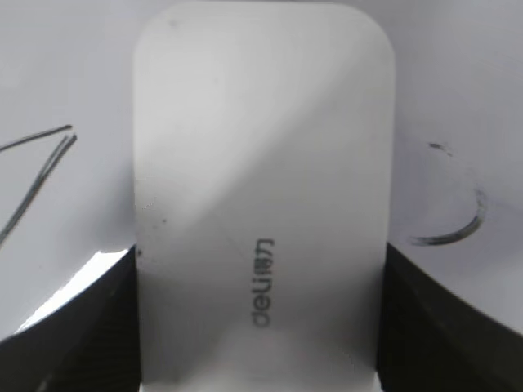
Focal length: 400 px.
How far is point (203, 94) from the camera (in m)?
0.095
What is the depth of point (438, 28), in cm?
13.2
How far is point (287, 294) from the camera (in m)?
0.099
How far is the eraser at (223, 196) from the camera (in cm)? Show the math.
Real size: about 6.2 cm
Edge pixels: (134, 196), (390, 196)
Size in the image = 390 - 134 = 256 px
Depth = focal length * real size / size in the image = 400 * 6.2 / 256 = 9.7 cm
